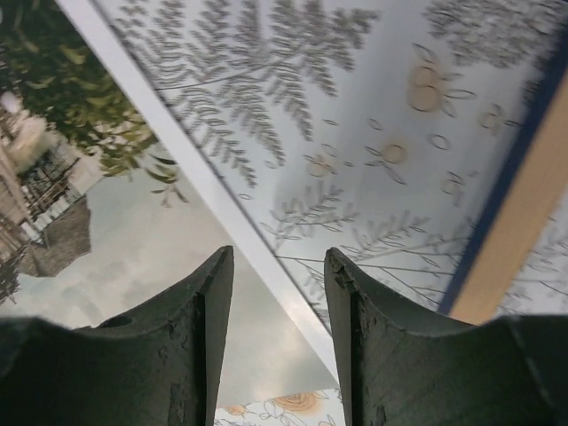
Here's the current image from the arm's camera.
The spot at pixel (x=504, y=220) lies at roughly 12.3 cm from the camera.
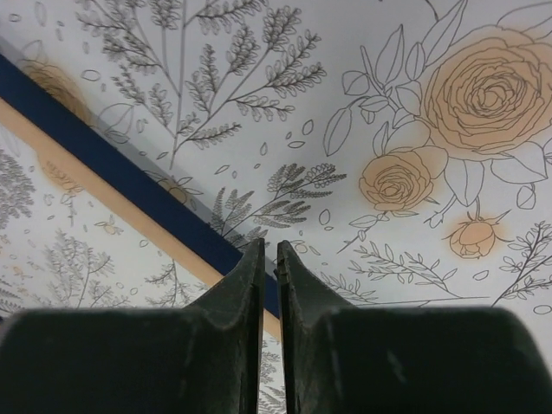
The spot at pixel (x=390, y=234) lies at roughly 14.6 cm from the camera.
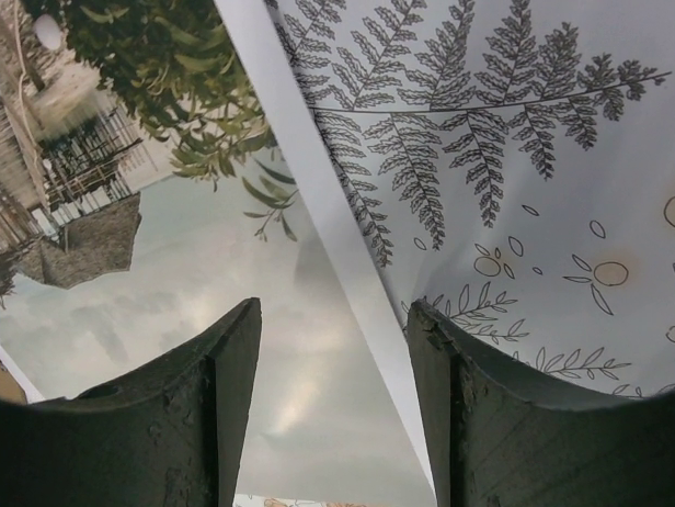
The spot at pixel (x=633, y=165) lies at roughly 10.8 cm from the camera.
